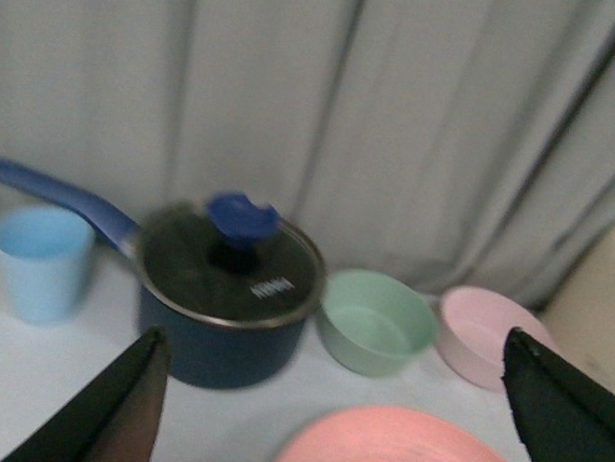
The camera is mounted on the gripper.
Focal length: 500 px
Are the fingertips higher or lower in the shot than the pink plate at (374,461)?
Higher.

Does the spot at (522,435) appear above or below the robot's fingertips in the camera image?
Below.

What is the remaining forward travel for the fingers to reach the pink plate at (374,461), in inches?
6.5 in.

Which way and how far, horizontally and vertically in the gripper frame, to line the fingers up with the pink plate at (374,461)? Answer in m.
Right: 0.064 m, down: 0.283 m.

